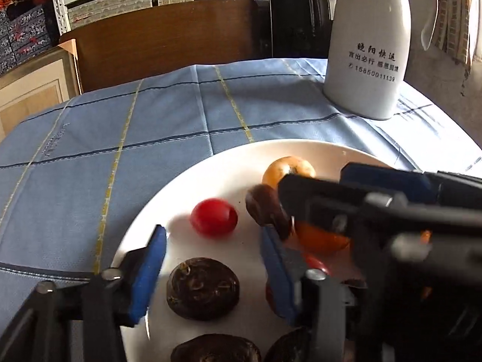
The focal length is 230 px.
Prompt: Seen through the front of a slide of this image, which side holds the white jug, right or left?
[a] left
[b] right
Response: b

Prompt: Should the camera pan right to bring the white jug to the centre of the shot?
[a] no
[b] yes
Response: b

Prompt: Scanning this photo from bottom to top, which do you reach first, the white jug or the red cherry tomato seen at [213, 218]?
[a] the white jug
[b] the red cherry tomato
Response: b

